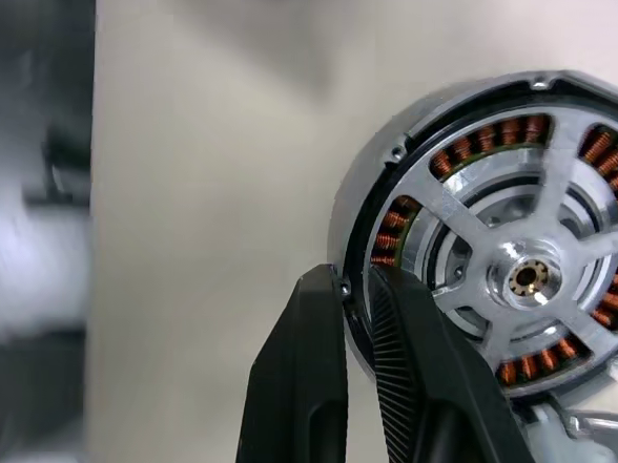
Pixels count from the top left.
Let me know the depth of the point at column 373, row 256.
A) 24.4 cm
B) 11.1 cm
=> B
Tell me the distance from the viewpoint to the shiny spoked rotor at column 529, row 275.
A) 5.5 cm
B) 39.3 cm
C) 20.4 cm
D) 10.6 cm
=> D
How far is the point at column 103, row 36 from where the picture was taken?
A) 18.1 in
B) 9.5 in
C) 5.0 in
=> C
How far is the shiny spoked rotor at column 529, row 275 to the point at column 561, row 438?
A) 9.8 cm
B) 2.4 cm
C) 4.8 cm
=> C
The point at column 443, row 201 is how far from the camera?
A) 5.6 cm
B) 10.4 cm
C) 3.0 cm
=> B
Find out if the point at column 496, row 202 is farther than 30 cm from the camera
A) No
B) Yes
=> A
